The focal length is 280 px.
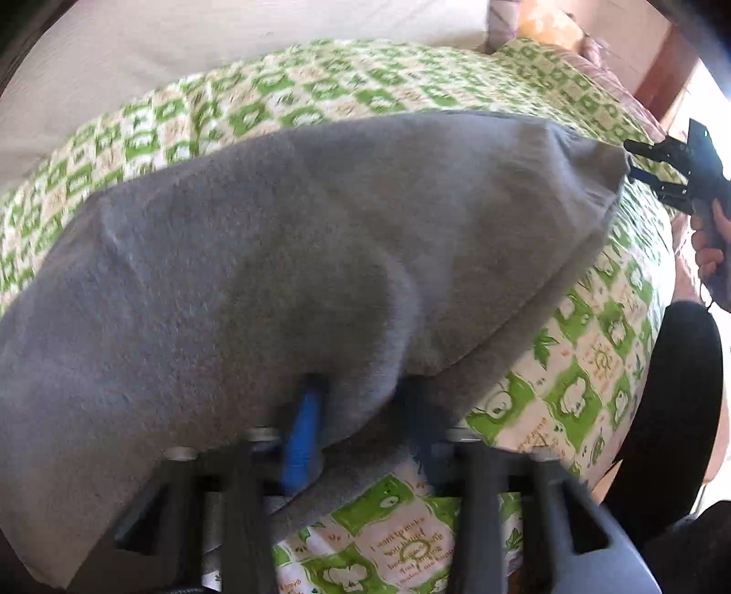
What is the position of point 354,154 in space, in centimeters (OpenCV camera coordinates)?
(-0.4, -9.3, 15.2)

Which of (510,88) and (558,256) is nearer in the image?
(558,256)

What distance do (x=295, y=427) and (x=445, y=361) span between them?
73 millimetres

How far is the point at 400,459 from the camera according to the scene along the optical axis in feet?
0.358

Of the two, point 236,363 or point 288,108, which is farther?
point 288,108

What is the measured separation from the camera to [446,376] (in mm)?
121

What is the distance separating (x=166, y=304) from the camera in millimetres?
110

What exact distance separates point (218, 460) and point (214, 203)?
0.122 metres

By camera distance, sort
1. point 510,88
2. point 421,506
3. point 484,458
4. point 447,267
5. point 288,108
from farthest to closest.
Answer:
point 510,88 > point 288,108 > point 447,267 > point 421,506 > point 484,458

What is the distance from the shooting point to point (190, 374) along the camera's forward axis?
10.4cm

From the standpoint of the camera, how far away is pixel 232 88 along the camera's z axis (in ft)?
0.701

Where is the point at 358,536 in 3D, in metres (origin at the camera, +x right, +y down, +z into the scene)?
(-0.001, 0.105, 0.098)

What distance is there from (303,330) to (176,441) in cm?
7.9

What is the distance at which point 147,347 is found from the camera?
103 millimetres

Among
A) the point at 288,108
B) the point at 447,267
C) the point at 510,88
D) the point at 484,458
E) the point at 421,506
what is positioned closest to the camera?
the point at 484,458

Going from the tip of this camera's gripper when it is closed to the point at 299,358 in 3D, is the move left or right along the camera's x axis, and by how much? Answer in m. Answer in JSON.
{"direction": "left", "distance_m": 0.025}

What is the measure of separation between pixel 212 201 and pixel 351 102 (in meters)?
0.174

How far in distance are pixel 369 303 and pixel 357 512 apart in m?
0.096

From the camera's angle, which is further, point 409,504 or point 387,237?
point 387,237

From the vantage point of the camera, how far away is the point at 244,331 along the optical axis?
4.49 inches

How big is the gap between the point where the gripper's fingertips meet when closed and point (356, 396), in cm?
2.3

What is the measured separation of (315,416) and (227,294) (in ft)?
0.220

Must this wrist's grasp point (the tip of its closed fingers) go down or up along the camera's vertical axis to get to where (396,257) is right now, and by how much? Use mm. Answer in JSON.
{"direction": "up", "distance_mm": 59}

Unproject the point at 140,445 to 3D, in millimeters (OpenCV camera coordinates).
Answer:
(-102, 64, 89)

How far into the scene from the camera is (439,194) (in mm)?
150

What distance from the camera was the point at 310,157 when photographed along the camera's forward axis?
0.479 ft

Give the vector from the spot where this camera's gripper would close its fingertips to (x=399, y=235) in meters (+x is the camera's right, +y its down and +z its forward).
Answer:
(0.019, -0.071, 0.006)
